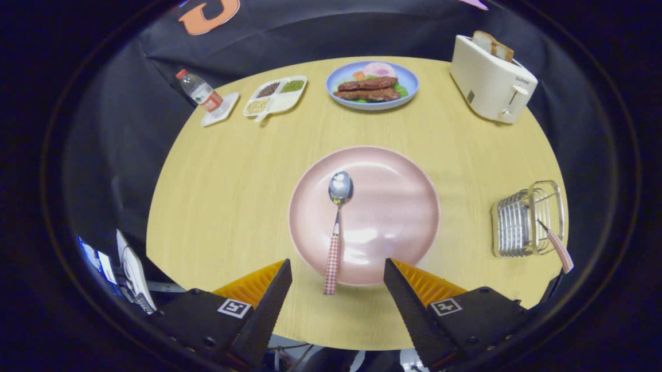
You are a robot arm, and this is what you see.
Does the spot at pixel (461, 120) or the spot at pixel (360, 75) sit farther from the camera? Reply in plain English.
The spot at pixel (360, 75) is farther.

Taking the spot at pixel (252, 193) as the reference, how far behind it is the spot at pixel (196, 159) in depth? Reply in plain English.
Something like 3.2 inches.

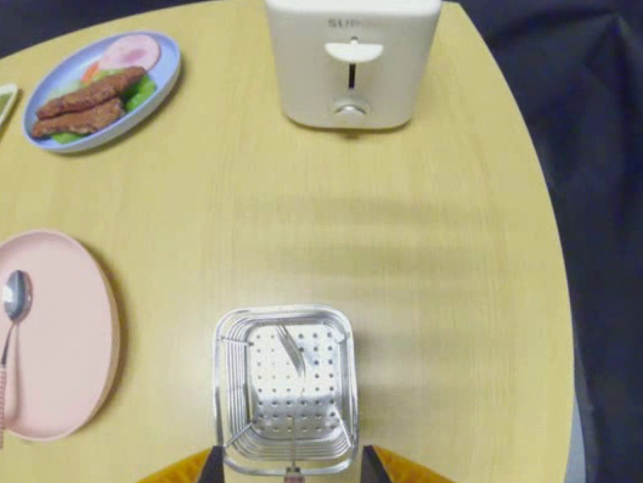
Does the spot at pixel (158, 449) or the spot at pixel (131, 139) sit farther from the camera? Reply in plain English.
The spot at pixel (131, 139) is farther.

Taking the spot at pixel (192, 335) as the reference, how far behind it is the spot at pixel (110, 139) in depth? Reply in plain English.
Something like 2.3 inches.

